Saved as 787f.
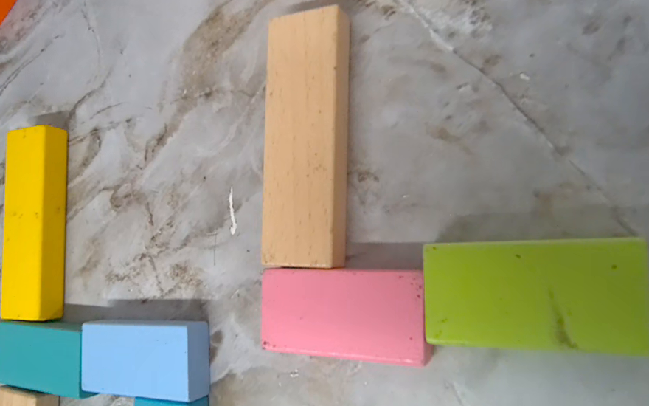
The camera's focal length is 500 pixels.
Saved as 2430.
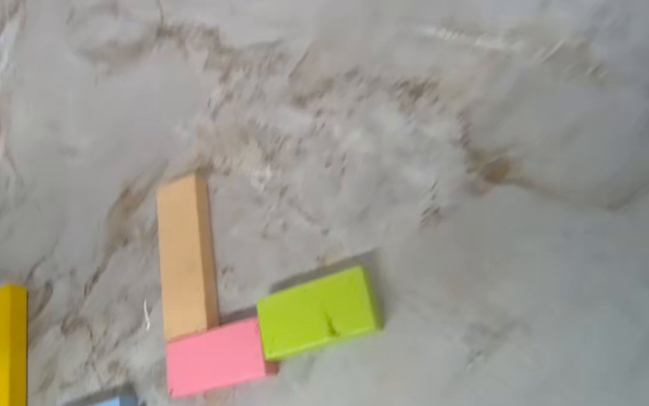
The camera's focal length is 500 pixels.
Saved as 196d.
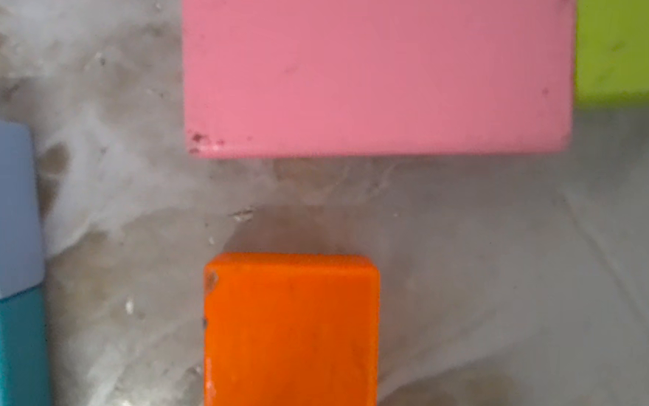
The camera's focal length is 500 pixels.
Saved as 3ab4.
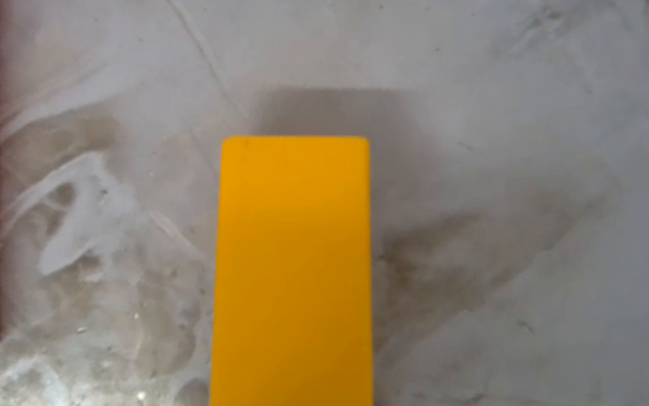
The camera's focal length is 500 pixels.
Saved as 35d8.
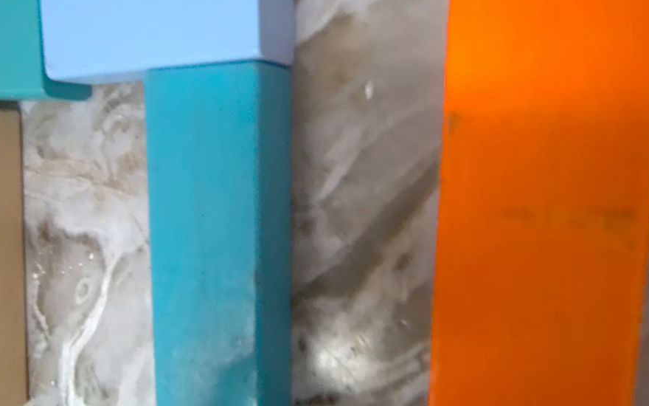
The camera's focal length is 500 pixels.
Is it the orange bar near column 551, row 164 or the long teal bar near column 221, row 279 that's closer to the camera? orange bar
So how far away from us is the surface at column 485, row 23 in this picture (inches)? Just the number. 3.0
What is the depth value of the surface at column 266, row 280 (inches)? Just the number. 3.9
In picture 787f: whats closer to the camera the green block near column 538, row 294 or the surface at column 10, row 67 green block near column 538, row 294
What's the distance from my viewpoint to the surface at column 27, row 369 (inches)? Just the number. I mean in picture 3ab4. 4.6
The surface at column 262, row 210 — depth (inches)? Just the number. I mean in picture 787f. 7.4
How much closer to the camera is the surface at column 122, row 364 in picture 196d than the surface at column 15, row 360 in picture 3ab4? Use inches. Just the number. 0.8
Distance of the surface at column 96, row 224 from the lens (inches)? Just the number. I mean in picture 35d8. 5.3
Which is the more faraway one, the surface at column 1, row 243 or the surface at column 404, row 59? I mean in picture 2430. surface at column 1, row 243
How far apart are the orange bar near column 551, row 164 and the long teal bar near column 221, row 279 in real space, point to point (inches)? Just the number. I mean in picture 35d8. 2.5
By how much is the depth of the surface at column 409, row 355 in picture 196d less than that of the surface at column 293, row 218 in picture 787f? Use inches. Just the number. 3.4
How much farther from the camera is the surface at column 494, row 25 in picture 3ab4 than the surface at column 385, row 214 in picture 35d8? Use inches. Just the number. 0.9
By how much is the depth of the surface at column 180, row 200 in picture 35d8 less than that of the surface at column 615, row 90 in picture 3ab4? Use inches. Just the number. 0.9
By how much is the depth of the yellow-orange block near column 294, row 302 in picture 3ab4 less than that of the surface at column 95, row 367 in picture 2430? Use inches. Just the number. 8.3
